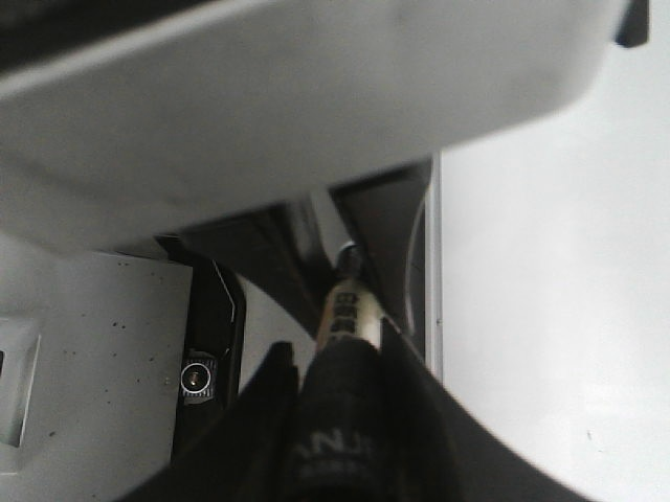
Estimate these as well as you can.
Q1. Give the depth of the spot at [219, 74] relative to the camera. Give it in inches.
A1. 2.8 inches.

Q2. Find the distance between the spot at [514, 147] and the camera. Give it in inches.
A2. 16.5 inches.

Q3. How far back from the lens is the spot at [541, 350]? Give it in inches.
A3. 14.6 inches.

Q4. What is the depth value of the spot at [181, 460]? Give it in inches.
A4. 2.8 inches.

Q5. How far back from the lens is the spot at [495, 89]? Give it in inches.
A5. 3.3 inches.

